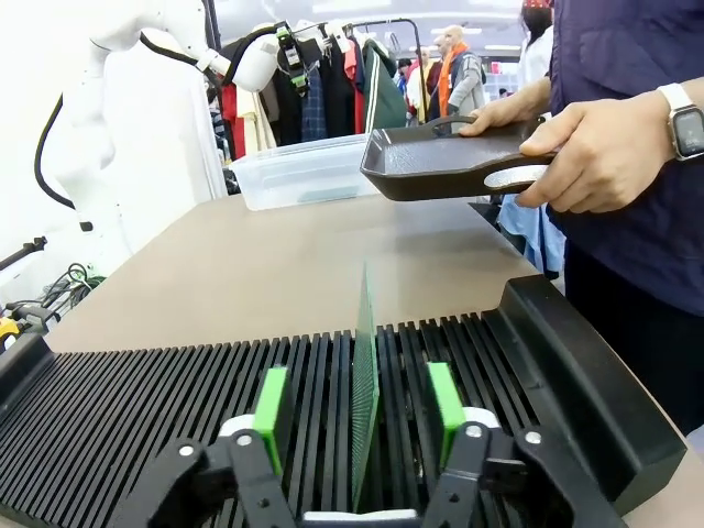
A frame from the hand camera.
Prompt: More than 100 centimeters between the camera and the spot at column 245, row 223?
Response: No

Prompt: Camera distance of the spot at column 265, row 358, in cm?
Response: 28.0 centimeters

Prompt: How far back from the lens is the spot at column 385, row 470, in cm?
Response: 18.0 centimeters

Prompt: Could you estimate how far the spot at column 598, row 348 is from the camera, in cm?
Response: 18.8 centimeters

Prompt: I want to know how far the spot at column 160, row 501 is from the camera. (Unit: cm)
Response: 8.5 centimeters

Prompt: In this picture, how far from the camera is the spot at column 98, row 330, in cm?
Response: 37.6 centimeters

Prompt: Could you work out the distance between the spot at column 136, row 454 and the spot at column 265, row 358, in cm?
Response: 11.7 centimeters

